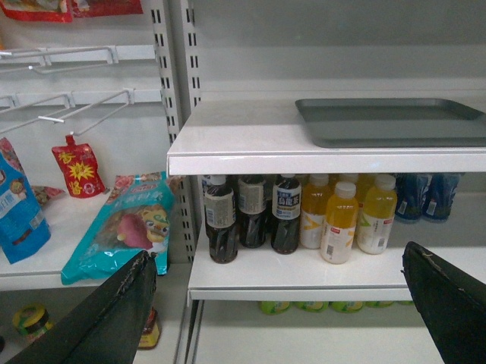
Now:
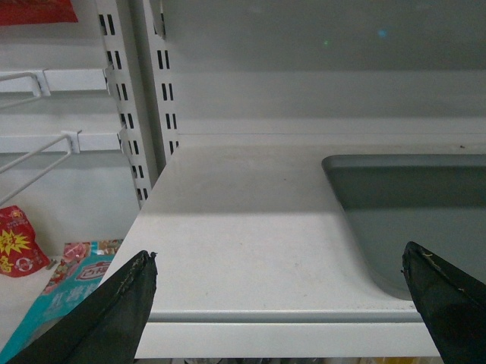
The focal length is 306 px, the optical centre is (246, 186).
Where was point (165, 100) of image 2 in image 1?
[192, 67]
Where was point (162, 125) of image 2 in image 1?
[189, 86]
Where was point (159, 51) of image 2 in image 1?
[189, 33]
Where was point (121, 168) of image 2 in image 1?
[159, 118]
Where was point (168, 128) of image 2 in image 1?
[194, 88]
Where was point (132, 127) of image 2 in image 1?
[168, 87]
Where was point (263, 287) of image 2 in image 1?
[256, 145]
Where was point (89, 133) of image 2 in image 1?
[141, 90]
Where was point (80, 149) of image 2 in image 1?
[134, 101]
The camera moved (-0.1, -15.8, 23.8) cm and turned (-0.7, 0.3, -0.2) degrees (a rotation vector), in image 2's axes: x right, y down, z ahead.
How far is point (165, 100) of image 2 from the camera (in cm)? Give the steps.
Match in image 1: (192, 67)
Lens distortion: small
Corrected for the turn = (192, 67) rotated by (0.7, -0.3, 0.2) degrees = (191, 62)
Disparity in y = 62 - 100 = -38 px
Pixels from centre = 62 - 186 = -124 px
Depth = (focal length * move down - pixels from centre * move ahead) / disparity = (306 * (-15.8) - (-124) * 23.8) / (-38) = (-4834.8 - (-2951.2)) / (-38) = -1883.6 / (-38) = 49.6 cm
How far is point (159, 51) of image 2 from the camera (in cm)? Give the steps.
Match in image 1: (189, 33)
Lens distortion: small
Corrected for the turn = (189, 33) rotated by (0.7, -0.3, 0.2) degrees = (188, 28)
Disparity in x = 188 - 159 = 29 px
Pixels from centre = 188 - 246 = -58 px
Depth = (focal length * move right - pixels from centre * move ahead) / disparity = (306 * (-0.1) - (-58) * 23.8) / 29 = (-30.6 - (-1380.4)) / 29 = 1349.8 / 29 = 46.5 cm
